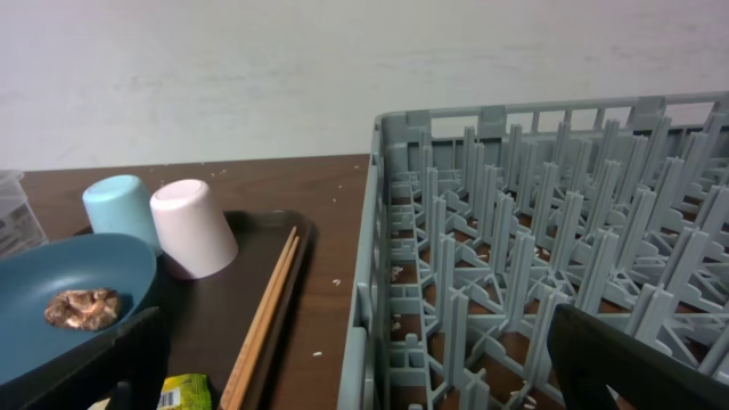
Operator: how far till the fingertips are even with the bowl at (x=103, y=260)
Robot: 23.8 cm in the pointing direction.
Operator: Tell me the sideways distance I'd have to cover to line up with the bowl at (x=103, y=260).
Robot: Approximately 26.1 cm to the left.
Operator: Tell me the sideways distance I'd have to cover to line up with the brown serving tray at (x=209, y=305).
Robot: Roughly 14.3 cm to the left.
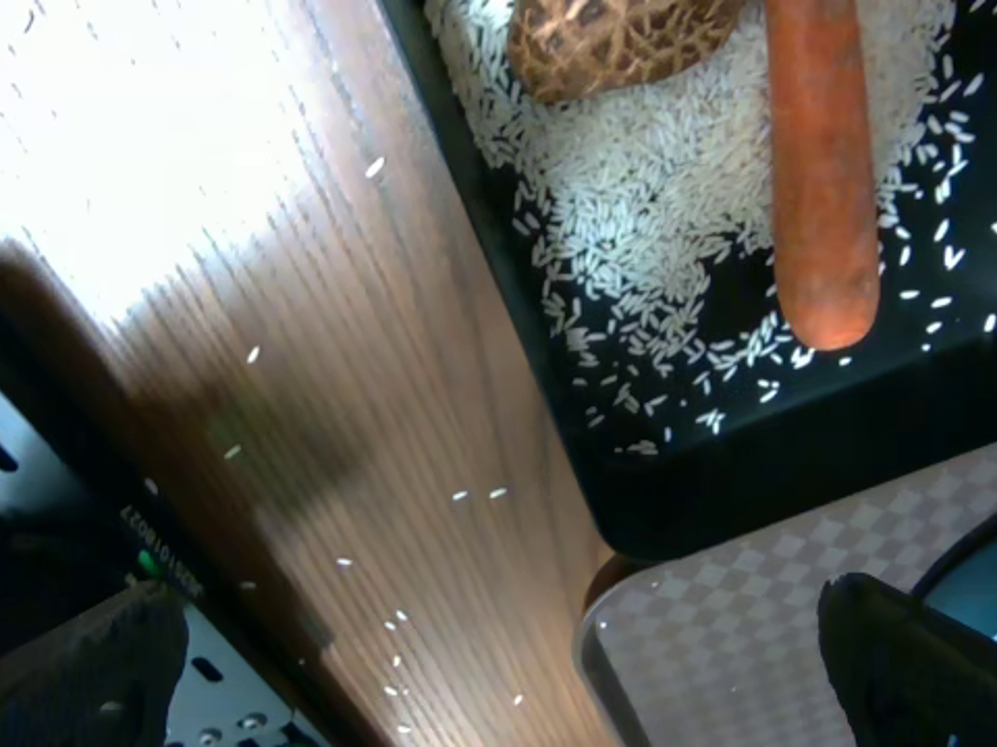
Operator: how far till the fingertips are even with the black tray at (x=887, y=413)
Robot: 14.0 cm in the pointing direction.
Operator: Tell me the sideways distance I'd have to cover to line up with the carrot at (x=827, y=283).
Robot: Approximately 9.4 cm to the right.
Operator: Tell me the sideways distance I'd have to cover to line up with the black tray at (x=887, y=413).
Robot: Roughly 13.9 cm to the right.
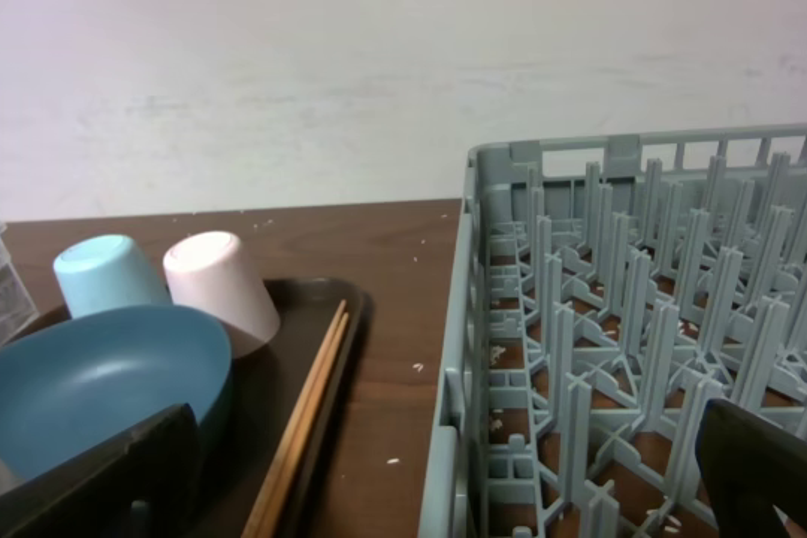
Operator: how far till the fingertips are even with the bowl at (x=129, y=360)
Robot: 22.5 cm in the pointing direction.
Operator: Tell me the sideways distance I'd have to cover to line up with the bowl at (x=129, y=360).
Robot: Approximately 24.3 cm to the left.
